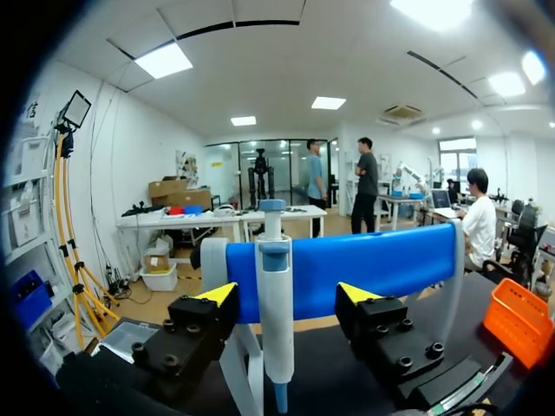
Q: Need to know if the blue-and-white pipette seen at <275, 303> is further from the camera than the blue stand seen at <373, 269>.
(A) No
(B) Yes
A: A
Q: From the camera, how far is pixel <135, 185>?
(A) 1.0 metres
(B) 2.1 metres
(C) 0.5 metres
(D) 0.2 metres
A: B
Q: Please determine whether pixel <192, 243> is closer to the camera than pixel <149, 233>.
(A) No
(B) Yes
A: A
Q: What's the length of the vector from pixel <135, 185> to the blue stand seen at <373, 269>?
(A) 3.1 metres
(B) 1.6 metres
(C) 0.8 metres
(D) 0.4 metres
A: A
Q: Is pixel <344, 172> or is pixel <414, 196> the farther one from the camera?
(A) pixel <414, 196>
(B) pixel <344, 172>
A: B
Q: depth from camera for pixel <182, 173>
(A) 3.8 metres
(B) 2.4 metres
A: A
